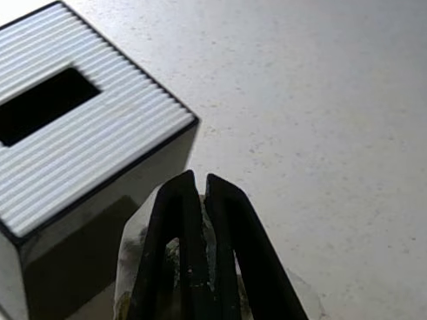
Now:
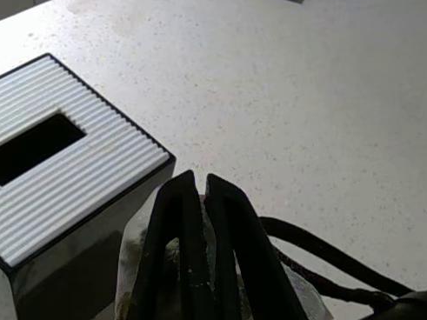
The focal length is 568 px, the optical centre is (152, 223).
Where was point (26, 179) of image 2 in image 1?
[35, 140]
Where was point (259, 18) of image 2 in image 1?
out of view
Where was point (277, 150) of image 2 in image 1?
[299, 114]
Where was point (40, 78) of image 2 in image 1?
[50, 28]
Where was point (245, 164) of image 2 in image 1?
[265, 129]
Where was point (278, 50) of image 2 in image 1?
[301, 7]
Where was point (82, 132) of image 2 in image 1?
[96, 89]
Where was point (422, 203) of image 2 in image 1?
out of view
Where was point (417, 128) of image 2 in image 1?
out of view
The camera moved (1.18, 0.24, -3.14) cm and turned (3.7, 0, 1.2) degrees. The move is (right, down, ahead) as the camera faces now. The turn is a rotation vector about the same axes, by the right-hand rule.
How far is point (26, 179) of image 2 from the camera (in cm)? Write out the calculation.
Match in image 1: (35, 140)
Lens distortion: small
Corrected for the turn = (35, 140) rotated by (-3.7, 0, -1.2) degrees = (35, 180)
Parallax in x = 35 - 26 = 9 px, too small to triangulate
Depth: about 34.3 cm
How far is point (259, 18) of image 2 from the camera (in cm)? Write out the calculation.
Match in image 1: out of view, so can't triangulate
Depth: about 72.0 cm
